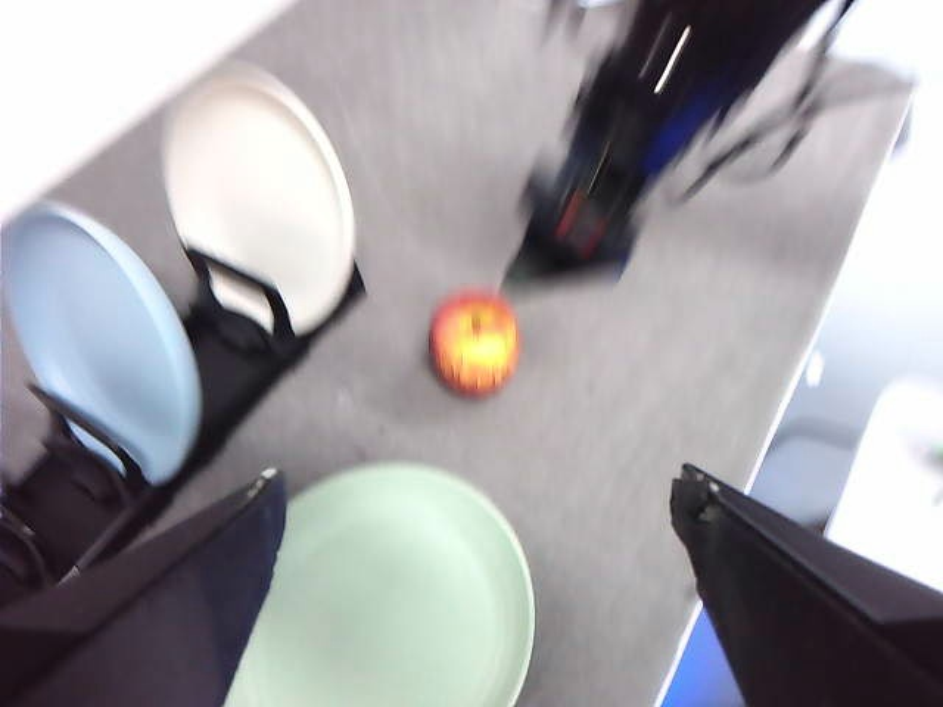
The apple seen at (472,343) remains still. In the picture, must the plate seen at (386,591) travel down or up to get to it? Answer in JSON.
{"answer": "up"}
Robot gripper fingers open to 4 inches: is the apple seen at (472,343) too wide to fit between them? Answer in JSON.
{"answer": false}
